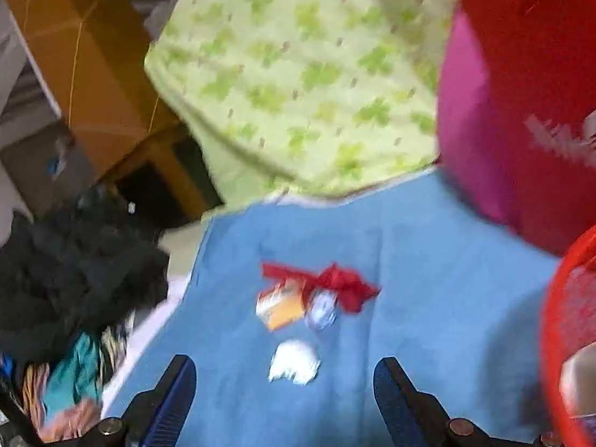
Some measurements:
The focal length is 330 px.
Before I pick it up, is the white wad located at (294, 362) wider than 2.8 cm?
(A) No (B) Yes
B
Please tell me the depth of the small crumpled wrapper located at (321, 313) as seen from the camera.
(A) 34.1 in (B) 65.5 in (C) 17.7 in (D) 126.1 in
C
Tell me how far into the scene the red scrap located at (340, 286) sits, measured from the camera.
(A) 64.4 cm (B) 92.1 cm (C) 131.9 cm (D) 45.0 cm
D
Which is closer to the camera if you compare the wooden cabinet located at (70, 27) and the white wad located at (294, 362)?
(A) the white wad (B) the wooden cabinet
A
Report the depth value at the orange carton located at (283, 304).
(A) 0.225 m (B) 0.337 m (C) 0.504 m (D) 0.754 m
C
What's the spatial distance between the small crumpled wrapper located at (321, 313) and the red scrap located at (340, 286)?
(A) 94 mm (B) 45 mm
B
